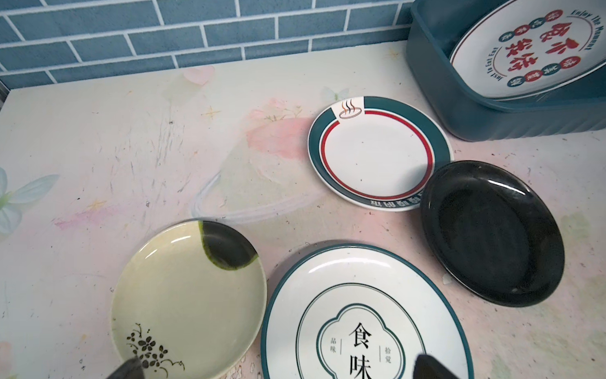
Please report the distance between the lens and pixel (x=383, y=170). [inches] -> It's about 14.6 in away.
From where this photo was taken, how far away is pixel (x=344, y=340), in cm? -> It's 25.8 cm away.
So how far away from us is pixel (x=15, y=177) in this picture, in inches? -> 13.3 in.
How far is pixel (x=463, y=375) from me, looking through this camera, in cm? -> It's roughly 24.0 cm from the lens.
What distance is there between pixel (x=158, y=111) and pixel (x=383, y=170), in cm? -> The distance is about 34.3 cm.
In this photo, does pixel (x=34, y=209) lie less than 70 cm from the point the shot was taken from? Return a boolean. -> True
